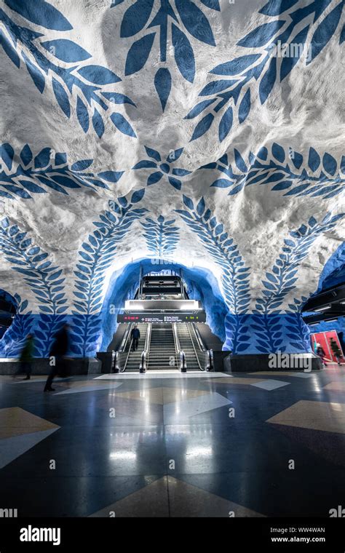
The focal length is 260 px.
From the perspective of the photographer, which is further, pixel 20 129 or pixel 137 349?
pixel 137 349

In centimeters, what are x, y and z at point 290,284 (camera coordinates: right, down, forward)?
(412, 29, 928)

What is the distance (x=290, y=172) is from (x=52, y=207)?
5.86m

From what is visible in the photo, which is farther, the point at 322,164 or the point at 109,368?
the point at 109,368

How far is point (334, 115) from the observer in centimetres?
470

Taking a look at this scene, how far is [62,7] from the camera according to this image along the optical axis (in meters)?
3.34

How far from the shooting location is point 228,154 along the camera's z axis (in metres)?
5.62

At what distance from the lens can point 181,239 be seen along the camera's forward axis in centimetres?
924

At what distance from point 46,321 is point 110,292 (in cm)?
301

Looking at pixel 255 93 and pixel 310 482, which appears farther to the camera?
pixel 255 93

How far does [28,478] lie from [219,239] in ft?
23.9

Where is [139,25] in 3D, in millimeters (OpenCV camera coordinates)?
(-451, -3426, 3607)

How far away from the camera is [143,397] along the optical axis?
4.29m

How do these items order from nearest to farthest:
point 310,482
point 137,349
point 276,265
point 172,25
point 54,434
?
point 310,482 → point 54,434 → point 172,25 → point 276,265 → point 137,349

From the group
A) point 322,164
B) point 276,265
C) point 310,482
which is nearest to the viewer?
point 310,482

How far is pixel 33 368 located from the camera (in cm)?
886

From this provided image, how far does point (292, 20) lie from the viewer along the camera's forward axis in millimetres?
3582

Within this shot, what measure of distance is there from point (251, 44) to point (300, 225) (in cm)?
478

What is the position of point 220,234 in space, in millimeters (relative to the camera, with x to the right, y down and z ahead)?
(1425, -1251, 7914)

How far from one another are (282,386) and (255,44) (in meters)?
5.82

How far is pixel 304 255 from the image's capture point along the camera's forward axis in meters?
8.64

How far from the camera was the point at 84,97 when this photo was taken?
4375 millimetres

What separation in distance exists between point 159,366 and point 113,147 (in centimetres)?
966
